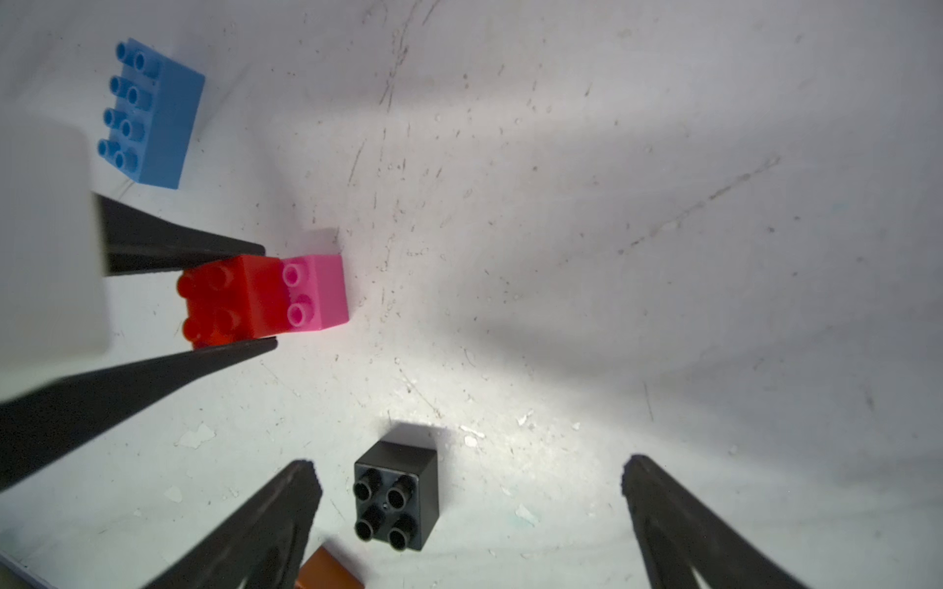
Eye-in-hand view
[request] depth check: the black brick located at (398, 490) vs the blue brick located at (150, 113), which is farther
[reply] The blue brick.
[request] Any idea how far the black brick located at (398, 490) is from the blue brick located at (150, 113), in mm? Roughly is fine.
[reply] About 214 millimeters.
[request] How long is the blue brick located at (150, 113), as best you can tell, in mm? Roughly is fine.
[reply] About 63 millimeters.
